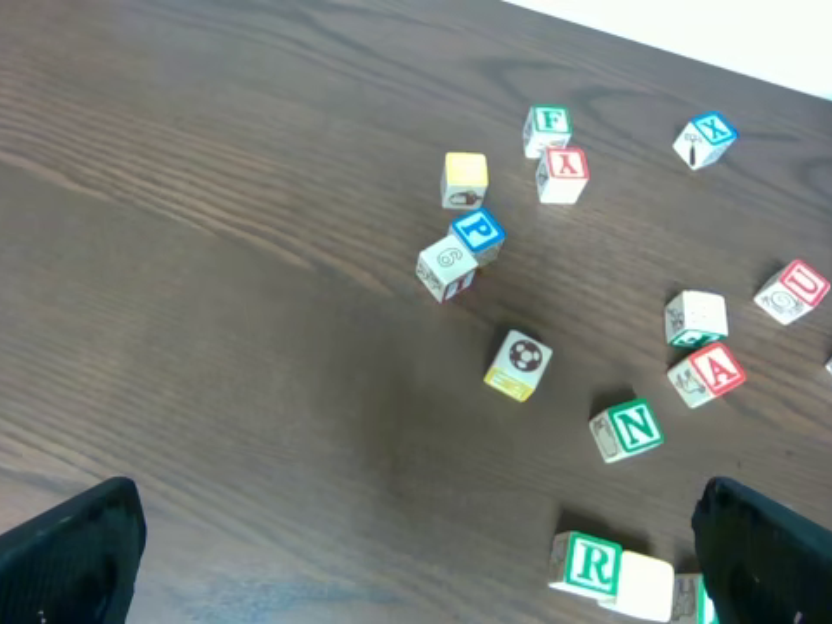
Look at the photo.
To center on the pale block at [448, 262], the arm must translate right.
The arm's lateral step to align the jaws with the plain-sided block at [694, 311] is 19.0 cm to the right.
Moving straight along its axis, the tool tip reaches the level of the pale block at [448, 262] after 28.7 cm.
Only counting the approach direction, the plain-sided block at [694, 311] is forward of the fingertip plane by 27.4 cm.
